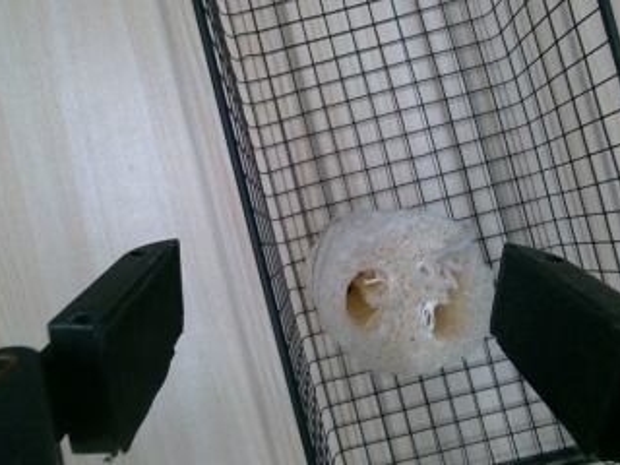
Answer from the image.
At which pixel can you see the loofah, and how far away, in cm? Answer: (400, 291), 15.0 cm
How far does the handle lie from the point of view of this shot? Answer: no handle in this image
